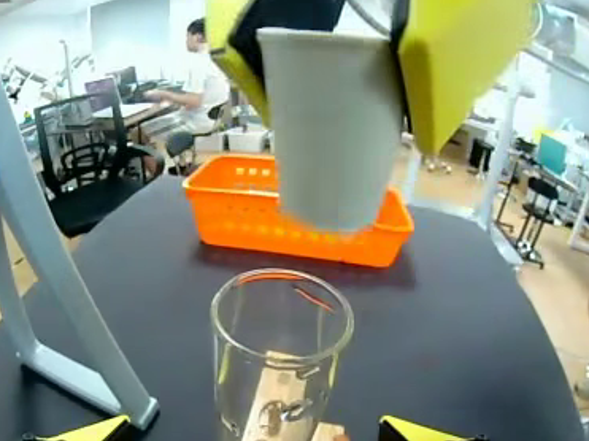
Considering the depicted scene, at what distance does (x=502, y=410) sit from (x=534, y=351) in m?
0.123

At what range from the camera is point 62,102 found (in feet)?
4.130

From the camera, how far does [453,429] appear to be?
0.226m

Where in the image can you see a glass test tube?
[277, 362]

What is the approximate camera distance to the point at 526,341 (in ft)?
1.095

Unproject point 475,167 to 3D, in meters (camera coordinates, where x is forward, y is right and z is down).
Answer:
(4.508, 2.694, -0.922)

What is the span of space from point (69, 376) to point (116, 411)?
0.195 ft

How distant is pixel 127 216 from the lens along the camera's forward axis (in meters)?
0.508

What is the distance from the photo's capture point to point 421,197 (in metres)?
2.747

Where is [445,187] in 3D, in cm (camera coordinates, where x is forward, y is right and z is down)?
(334.4, 159.9, -41.1)

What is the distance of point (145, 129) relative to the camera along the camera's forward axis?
242.0cm

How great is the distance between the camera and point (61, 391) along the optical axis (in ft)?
0.695

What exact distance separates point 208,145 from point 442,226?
11.021 feet

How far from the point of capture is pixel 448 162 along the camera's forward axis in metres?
4.442

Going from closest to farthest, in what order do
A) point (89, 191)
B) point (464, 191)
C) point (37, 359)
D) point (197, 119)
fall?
point (37, 359) → point (89, 191) → point (197, 119) → point (464, 191)

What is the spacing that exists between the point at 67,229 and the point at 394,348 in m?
1.285

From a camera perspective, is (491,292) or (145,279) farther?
(491,292)

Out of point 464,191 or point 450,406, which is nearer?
point 450,406

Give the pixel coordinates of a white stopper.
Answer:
(331, 124)
